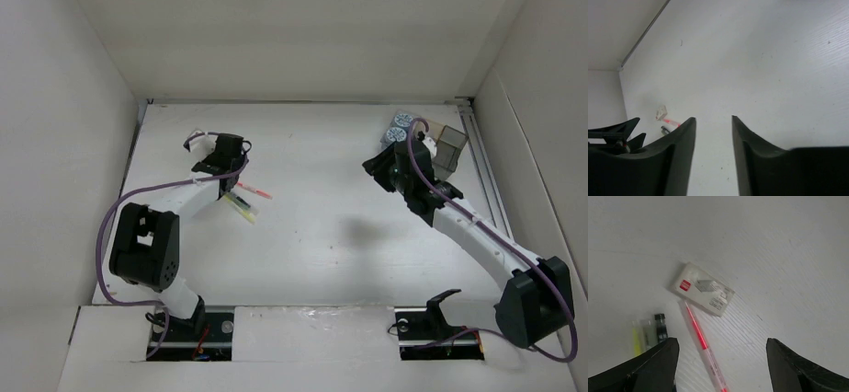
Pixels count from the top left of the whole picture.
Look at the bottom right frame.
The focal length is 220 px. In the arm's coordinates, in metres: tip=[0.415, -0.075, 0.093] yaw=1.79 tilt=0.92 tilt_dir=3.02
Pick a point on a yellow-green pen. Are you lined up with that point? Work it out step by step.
Yellow-green pen: pixel (636, 338)
Spot straight below the gripper: (692, 331)
Gap right in the picture ~ -0.053 m
Gap up in the picture ~ -0.004 m
Picture right, in the arm's axes = (cos(yaw), sin(yaw)) = (cos(1.79), sin(1.79)) = (-0.217, 0.976)
Picture up, in the arm's axes = (-sin(yaw), cos(yaw)) = (-0.976, -0.217)
Move = gap right * picture right + gap up * picture up = -0.053 * (-0.217, 0.976) + (-0.004) * (-0.976, -0.217) = (0.015, -0.051) m
New position = tip + move = (0.415, -0.075) + (0.015, -0.051) = (0.430, -0.126) m
Length of the move = sqrt(0.015**2 + (-0.051)**2) = 0.053 m
Lined up (within 0.02 m)? 0.053 >= 0.02, so no
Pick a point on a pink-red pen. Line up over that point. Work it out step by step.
Pink-red pen: pixel (709, 360)
Spot straight below the gripper: (692, 331)
Gap right in the picture ~ 0.018 m
Gap up in the picture ~ -0.032 m
Picture right, in the arm's axes = (cos(yaw), sin(yaw)) = (cos(1.79), sin(1.79)) = (-0.217, 0.976)
Picture up, in the arm's axes = (-sin(yaw), cos(yaw)) = (-0.976, -0.217)
Move = gap right * picture right + gap up * picture up = 0.018 * (-0.217, 0.976) + (-0.032) * (-0.976, -0.217) = (0.027, 0.025) m
New position = tip + move = (0.415, -0.075) + (0.027, 0.025) = (0.442, -0.050) m
Length of the move = sqrt(0.027**2 + 0.025**2) = 0.037 m
Lined up before the move (within 0.02 m)? 0.037 >= 0.02, so no
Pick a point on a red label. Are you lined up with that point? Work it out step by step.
Red label: pixel (685, 285)
Spot straight below the gripper: (692, 331)
Gap right in the picture ~ -0.010 m
Gap up in the picture ~ 0.044 m
Picture right, in the arm's axes = (cos(yaw), sin(yaw)) = (cos(1.79), sin(1.79)) = (-0.217, 0.976)
Picture up, in the arm's axes = (-sin(yaw), cos(yaw)) = (-0.976, -0.217)
Move = gap right * picture right + gap up * picture up = -0.010 * (-0.217, 0.976) + 0.044 * (-0.976, -0.217) = (-0.041, -0.019) m
New position = tip + move = (0.415, -0.075) + (-0.041, -0.019) = (0.374, -0.094) m
Length of the move = sqrt((-0.041)**2 + (-0.019)**2) = 0.045 m
Lined up (within 0.02 m)? 0.045 >= 0.02, so no
